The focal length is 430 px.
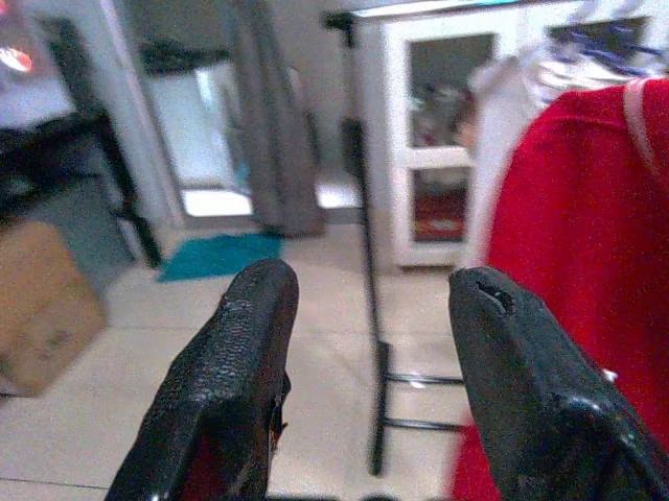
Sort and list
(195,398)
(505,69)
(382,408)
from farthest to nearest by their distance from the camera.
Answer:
(382,408) > (505,69) > (195,398)

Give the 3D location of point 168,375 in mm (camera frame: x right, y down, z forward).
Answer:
(-27, 20, 66)

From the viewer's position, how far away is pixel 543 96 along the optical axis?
2.170 ft

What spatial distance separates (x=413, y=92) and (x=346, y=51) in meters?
0.544

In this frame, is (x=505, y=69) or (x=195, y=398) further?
(x=505, y=69)

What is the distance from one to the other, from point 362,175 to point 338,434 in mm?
584

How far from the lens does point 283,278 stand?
88mm

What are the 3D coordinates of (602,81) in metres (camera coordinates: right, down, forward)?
(0.368, -0.236, 0.593)

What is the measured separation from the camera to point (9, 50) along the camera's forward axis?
101.3 centimetres

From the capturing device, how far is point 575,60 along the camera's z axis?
613 millimetres

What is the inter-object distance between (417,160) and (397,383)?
613 millimetres

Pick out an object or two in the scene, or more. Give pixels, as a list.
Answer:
- garment (586, 229)
- white cabinet (439, 135)

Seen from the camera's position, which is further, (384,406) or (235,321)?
(384,406)

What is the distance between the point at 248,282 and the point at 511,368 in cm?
5.0

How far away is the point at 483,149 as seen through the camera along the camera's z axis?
776 mm

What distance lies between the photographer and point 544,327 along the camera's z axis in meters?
0.071

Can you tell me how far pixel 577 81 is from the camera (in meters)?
0.617

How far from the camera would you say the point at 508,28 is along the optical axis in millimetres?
1049
